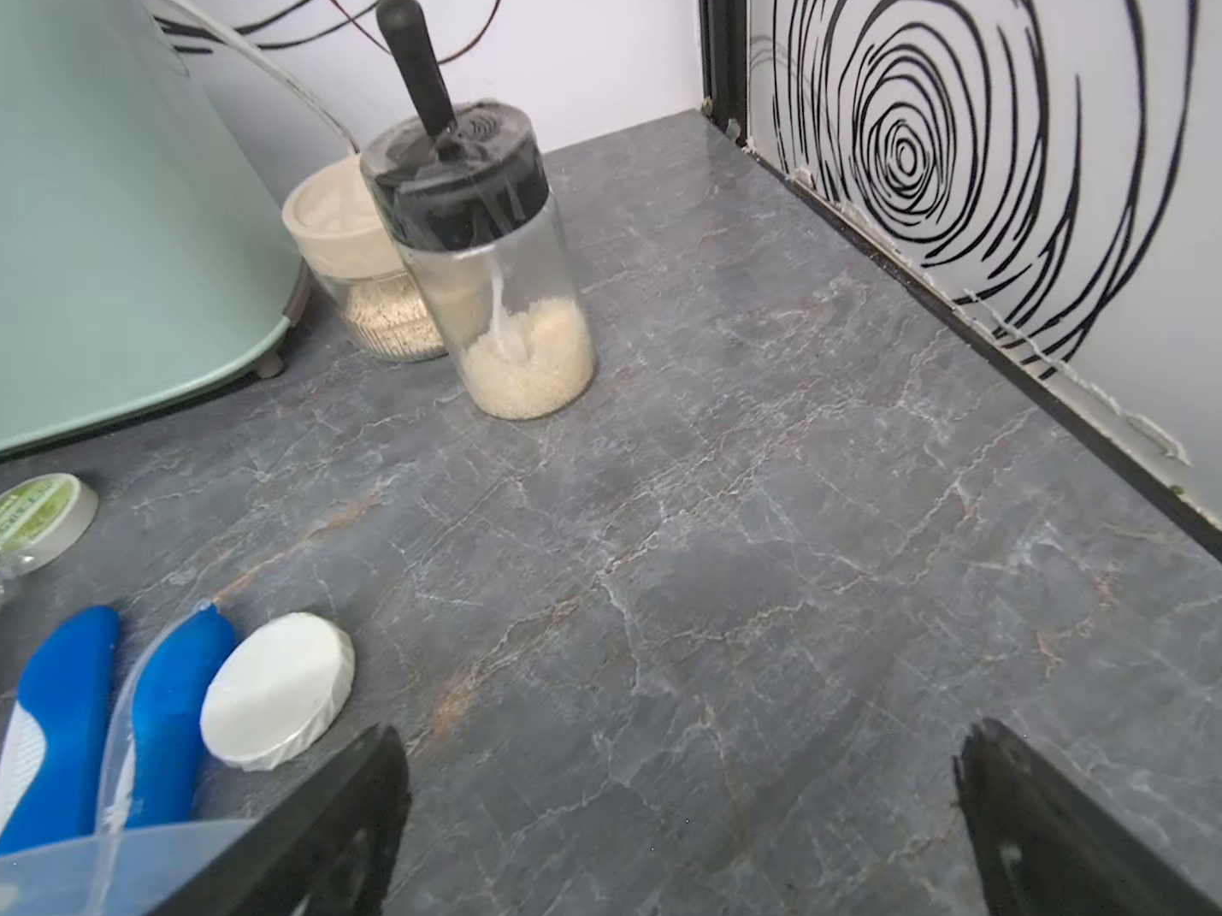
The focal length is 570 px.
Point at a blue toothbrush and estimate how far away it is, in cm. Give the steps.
Position in the image: (44, 802)
Endpoints: (37, 846), (65, 621)
Size in the image = √((65 − 37)² + (846 − 621)²) = 227 px
True size ≈ 7.4 cm
Depth = focal length × true size ÷ size in the image = 570 × 7.4 ÷ 227 = 18.6 cm
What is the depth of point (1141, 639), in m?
0.181
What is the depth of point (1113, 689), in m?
0.173
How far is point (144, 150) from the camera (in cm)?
23.1
